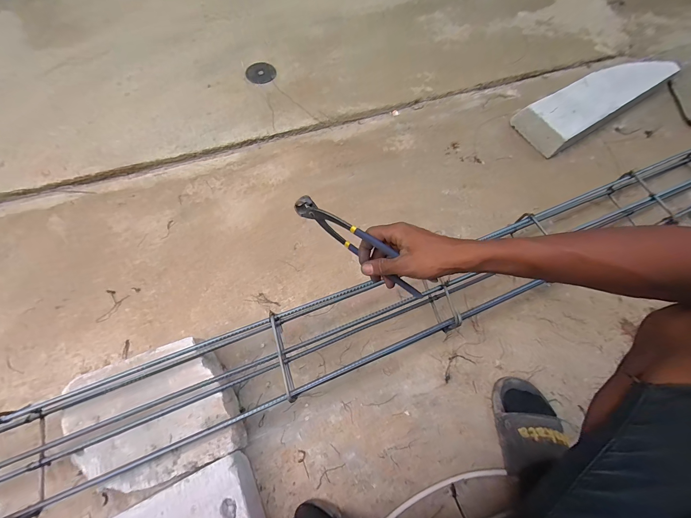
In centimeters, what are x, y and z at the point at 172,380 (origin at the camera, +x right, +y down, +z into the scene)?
(-29.0, 20.5, 49.5)

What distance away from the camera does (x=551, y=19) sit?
111.5 centimetres

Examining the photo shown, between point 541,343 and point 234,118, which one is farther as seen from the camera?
point 234,118

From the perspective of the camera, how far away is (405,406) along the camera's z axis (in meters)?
0.568

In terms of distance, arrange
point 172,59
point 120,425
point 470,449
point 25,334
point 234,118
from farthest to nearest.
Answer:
point 172,59 > point 234,118 > point 25,334 > point 470,449 > point 120,425

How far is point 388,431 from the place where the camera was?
1.822 feet

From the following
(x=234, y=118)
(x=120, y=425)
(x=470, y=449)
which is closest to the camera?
(x=120, y=425)

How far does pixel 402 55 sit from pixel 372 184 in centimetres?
52.5

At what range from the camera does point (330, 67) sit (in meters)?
0.946

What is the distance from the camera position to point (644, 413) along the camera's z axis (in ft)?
0.938

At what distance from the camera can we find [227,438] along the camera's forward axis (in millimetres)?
469

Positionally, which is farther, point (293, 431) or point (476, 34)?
point (476, 34)

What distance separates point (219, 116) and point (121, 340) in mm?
628

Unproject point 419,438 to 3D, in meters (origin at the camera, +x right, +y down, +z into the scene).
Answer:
(0.138, 0.337, 0.552)

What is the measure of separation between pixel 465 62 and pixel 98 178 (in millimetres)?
1161

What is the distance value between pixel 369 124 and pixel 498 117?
15.13 inches

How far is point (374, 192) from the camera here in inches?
30.39

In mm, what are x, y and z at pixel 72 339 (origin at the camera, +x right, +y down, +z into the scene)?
(-552, 163, 596)

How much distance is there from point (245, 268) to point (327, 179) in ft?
1.016

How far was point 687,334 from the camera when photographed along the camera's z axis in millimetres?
267

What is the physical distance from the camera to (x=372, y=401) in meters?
0.570

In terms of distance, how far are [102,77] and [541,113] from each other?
1.301 metres
